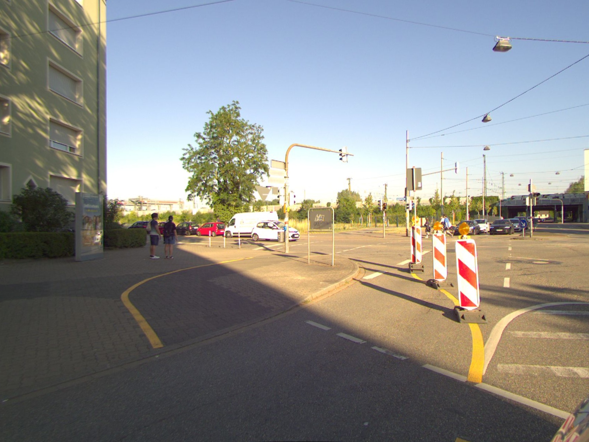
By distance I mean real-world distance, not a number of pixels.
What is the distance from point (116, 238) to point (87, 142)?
24.4 ft

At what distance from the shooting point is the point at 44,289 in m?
7.83

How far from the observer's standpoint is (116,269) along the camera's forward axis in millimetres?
10812

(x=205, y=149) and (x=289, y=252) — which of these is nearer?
(x=289, y=252)

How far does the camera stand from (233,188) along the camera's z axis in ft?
151

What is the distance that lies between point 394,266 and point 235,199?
1469 inches

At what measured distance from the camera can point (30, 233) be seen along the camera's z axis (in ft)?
43.9

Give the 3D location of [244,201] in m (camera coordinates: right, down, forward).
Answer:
(-6.69, -2.48, 48.95)

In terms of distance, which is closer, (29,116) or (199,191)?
(29,116)

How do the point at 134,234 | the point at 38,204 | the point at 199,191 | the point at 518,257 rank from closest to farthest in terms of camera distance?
the point at 518,257
the point at 38,204
the point at 134,234
the point at 199,191

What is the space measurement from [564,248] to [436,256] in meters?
10.3

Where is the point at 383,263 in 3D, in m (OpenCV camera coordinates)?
(3.03, 1.38, 12.33)

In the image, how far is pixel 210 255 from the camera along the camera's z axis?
1528 centimetres

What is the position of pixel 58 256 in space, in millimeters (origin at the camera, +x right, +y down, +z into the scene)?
(-9518, 1372, 14962)

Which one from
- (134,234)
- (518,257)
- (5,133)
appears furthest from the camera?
(134,234)

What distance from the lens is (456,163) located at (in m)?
30.1

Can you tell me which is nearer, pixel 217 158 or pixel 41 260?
pixel 41 260

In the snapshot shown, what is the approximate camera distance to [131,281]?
8.64m

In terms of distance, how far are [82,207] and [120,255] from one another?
2.80 metres

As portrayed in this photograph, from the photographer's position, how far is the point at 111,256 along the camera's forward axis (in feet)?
49.1

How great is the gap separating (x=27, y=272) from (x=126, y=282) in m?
3.55

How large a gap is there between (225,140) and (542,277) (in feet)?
129

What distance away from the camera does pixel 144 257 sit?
1436 cm
